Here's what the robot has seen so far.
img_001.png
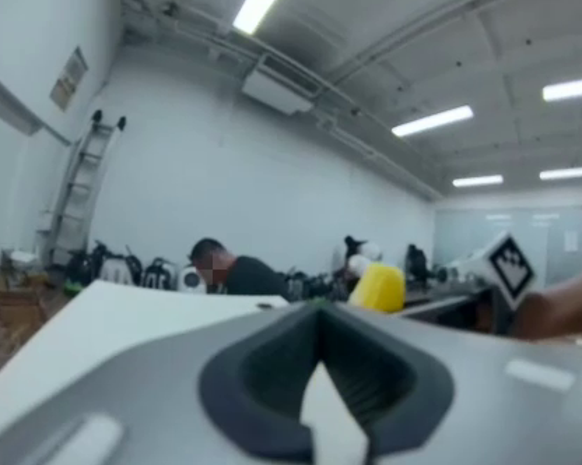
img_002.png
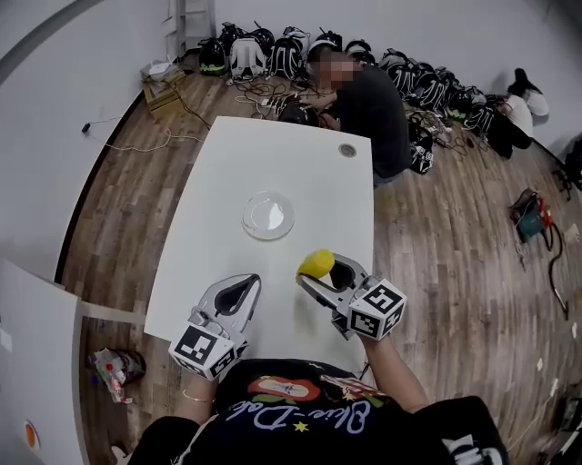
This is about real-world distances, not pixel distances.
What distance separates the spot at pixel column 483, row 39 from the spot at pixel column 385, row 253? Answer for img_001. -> roughly 4.68 m
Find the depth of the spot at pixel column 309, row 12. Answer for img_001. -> roughly 1.65 m
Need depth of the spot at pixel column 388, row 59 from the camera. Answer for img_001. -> roughly 2.23 m
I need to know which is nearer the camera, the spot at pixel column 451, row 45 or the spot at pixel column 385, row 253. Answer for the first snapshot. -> the spot at pixel column 451, row 45
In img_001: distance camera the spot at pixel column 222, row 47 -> roughly 2.02 m
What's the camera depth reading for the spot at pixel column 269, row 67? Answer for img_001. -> roughly 2.14 m
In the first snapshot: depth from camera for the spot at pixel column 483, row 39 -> roughly 1.31 m
